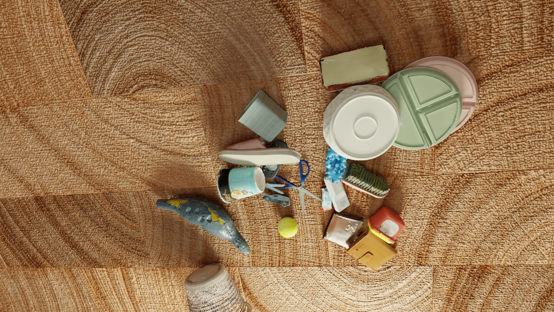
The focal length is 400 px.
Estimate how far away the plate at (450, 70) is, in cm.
104.7
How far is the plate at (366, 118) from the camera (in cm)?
101.8
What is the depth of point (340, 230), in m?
1.255
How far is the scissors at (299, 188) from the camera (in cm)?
122.4
